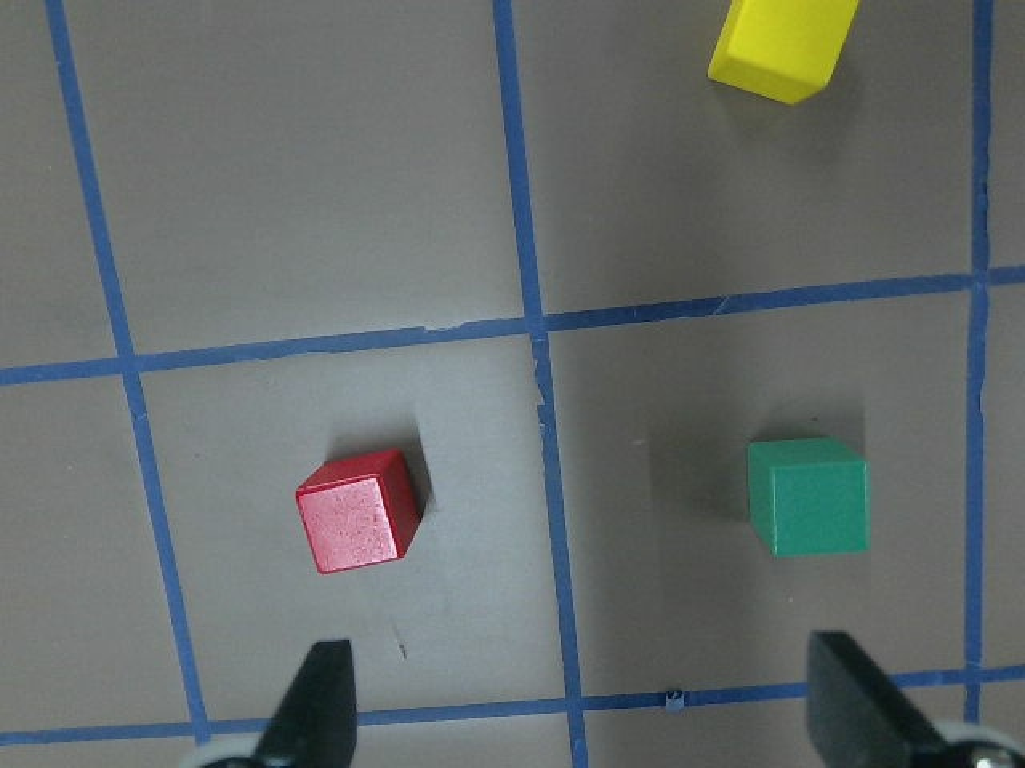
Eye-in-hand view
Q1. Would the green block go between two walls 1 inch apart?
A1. No

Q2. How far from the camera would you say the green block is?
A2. About 14.9 inches

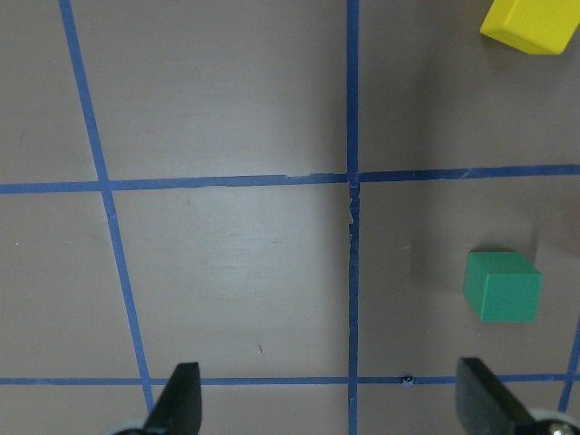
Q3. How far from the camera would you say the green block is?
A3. About 14.7 inches

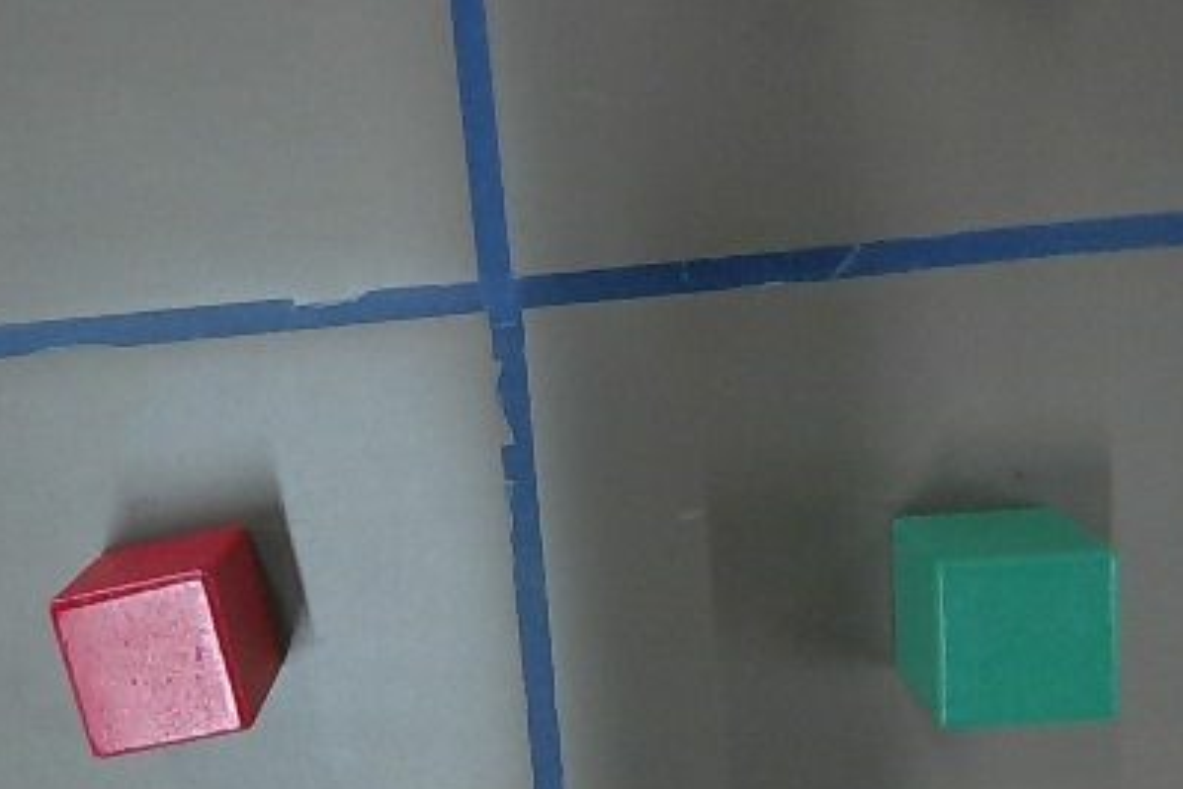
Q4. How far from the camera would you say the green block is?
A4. About 14.8 inches

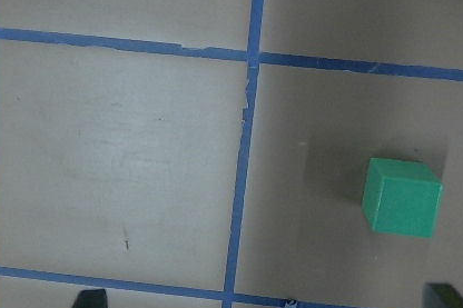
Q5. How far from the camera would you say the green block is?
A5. About 16.4 inches

